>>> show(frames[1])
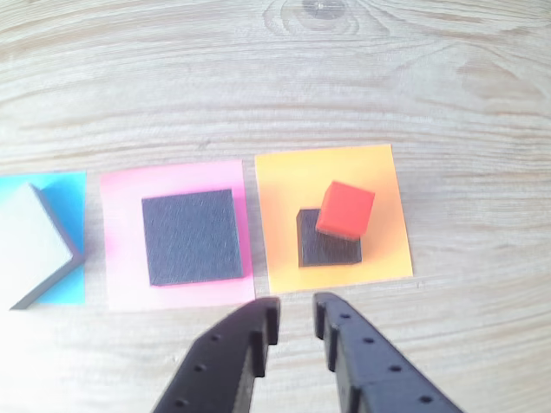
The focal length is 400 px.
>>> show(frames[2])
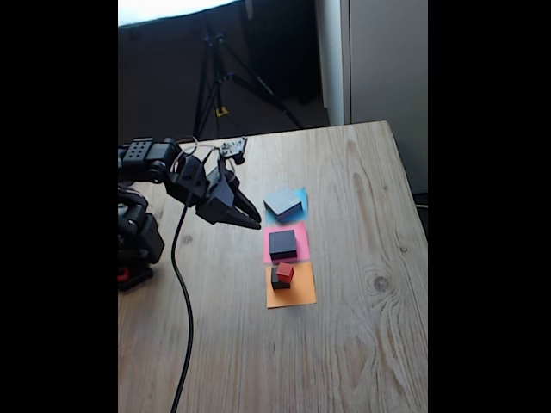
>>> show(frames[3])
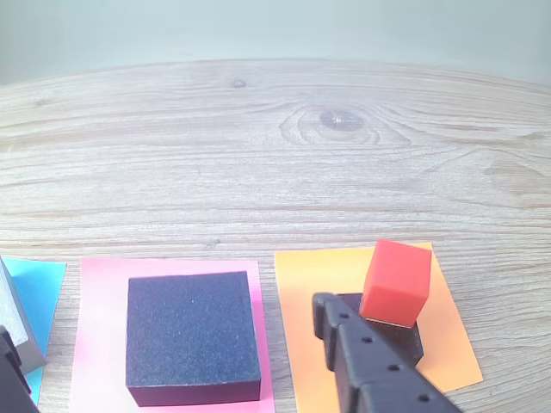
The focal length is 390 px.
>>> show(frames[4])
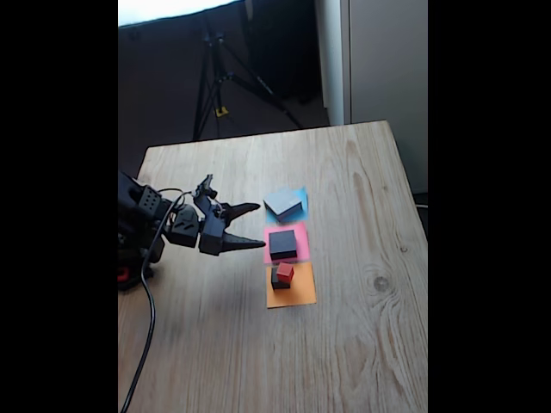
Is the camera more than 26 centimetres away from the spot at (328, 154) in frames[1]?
Yes
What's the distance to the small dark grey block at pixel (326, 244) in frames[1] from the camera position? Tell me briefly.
Roughly 29.7 centimetres from the viewpoint.
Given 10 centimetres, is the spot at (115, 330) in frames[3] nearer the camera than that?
No
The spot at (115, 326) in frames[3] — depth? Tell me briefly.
Close to 28.0 centimetres.
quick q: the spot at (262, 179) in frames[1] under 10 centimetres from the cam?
No
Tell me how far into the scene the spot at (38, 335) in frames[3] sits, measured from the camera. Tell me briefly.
That's 26.5 centimetres.
